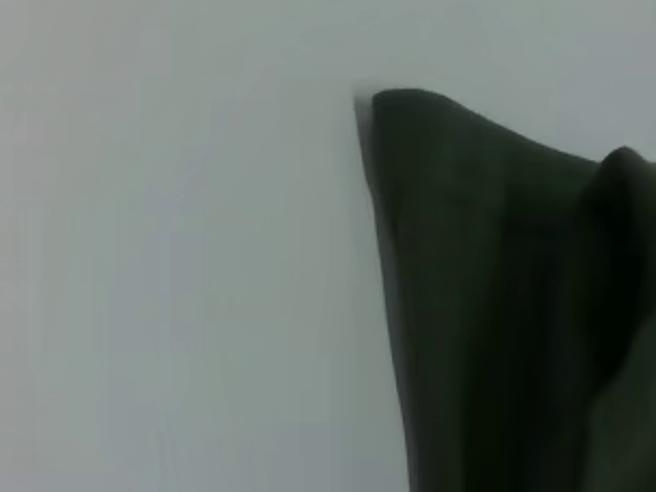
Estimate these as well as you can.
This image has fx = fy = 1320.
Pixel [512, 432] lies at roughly 23.8 centimetres from the camera.
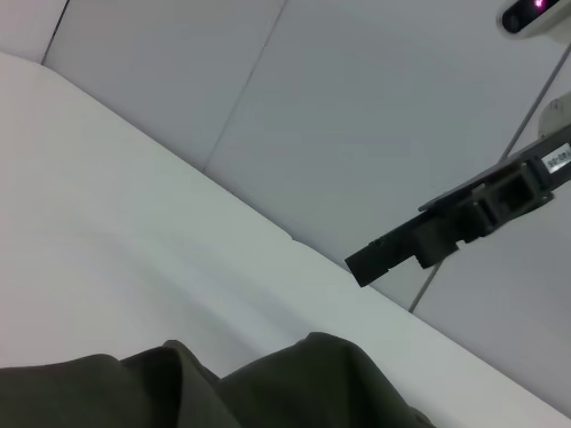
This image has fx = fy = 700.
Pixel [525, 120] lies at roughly 84.9 centimetres from the camera.
